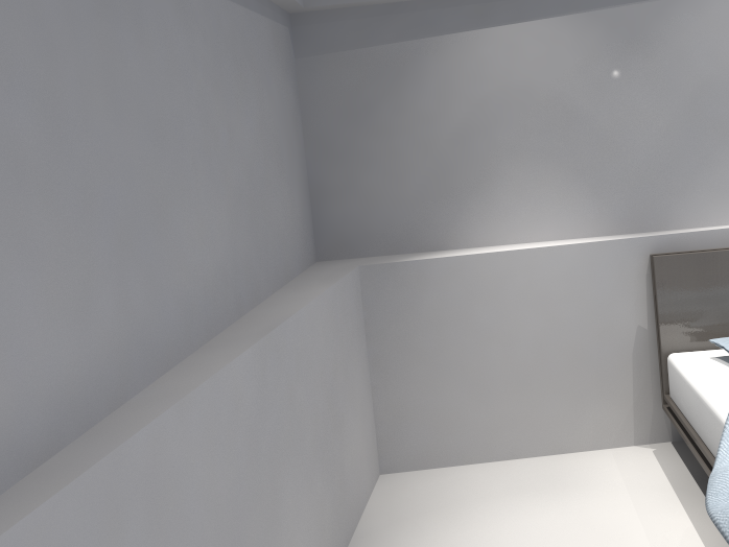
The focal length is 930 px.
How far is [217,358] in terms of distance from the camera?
2.32 metres

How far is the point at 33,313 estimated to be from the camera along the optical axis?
1620mm

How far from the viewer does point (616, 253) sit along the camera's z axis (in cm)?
385

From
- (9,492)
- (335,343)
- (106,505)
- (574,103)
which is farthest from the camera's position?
(574,103)

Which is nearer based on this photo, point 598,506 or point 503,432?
point 598,506

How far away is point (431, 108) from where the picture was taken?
401 cm

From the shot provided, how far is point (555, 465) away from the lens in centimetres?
385

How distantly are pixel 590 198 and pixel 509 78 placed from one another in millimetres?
633

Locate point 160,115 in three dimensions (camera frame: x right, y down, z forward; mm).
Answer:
(-502, -391, 2309)

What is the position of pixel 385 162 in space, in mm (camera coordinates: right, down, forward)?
(95, -491, 4071)

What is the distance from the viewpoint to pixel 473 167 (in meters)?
4.03

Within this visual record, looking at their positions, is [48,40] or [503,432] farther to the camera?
[503,432]

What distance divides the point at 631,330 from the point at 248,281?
1765mm

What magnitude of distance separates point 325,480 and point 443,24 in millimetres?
2019

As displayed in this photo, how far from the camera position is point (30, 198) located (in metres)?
1.64

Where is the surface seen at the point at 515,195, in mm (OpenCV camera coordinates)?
(663, -341, 4022)

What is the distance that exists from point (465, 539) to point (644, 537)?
2.00ft

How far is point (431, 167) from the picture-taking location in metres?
4.05

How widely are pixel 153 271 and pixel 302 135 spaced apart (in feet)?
6.59

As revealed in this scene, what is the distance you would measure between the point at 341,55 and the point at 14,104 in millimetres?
2567

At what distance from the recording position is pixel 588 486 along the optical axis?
3.57 metres

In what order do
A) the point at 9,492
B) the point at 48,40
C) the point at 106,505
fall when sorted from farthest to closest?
the point at 48,40, the point at 106,505, the point at 9,492

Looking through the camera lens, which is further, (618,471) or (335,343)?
(618,471)
